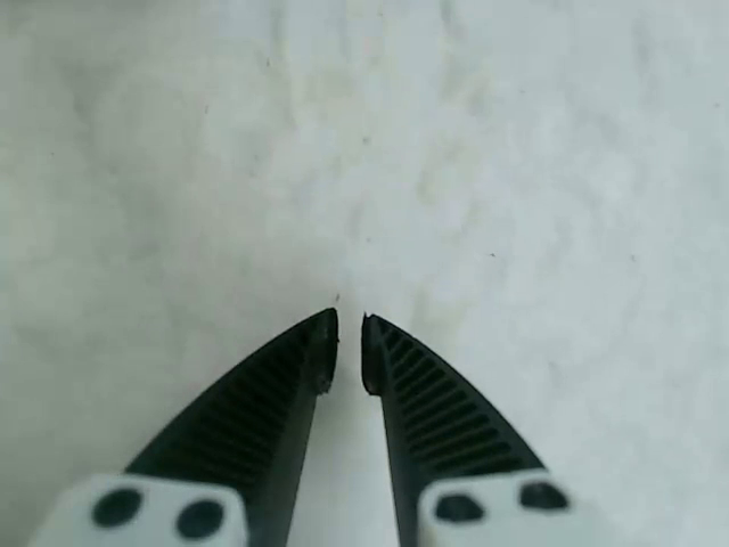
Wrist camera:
Q: How far is pixel (235, 403) from where the picture was taken?
A: It's about 0.100 metres away.
Q: Checking: how far is pixel (120, 415) from pixel (404, 136)?
A: approx 0.107 metres
Q: Which has the larger depth value, pixel (120, 415) or pixel (162, 525)?
A: That would be pixel (120, 415).
Q: What's the distance between pixel (162, 525) and pixel (697, 525)?
A: About 0.136 metres, straight-line.
